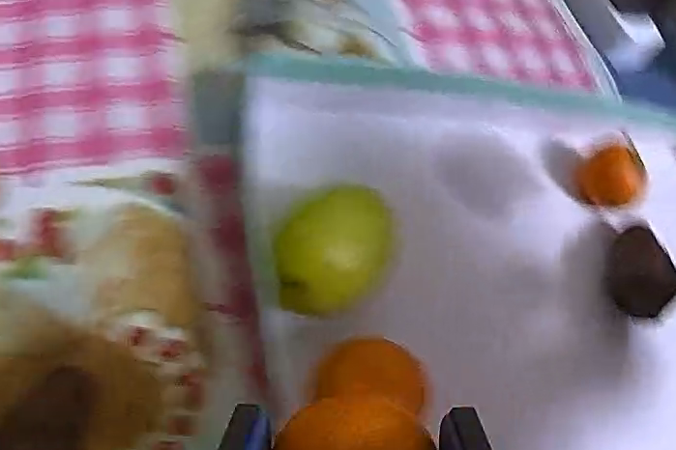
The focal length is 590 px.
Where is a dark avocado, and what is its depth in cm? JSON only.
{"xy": [643, 271], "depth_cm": 22.9}
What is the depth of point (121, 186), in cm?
19.9
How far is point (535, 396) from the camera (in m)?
0.216
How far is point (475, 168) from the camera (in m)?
0.256
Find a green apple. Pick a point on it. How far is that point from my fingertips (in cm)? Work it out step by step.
Where the fingertips would meet: at (345, 418), depth ≈ 13.1 cm
Green apple: at (334, 247), depth ≈ 17.4 cm
Forward = object depth - fingertip depth = 17.4 - 13.1 = 4.3 cm
Right of the fingertips ≈ -0.4 cm
Down from the fingertips ≈ -4.0 cm
Total distance = sqrt(forward^2 + right^2 + down^2) = sqrt(4.3^2 + (-0.4)^2 + (-4.0)^2) = 5.9 cm
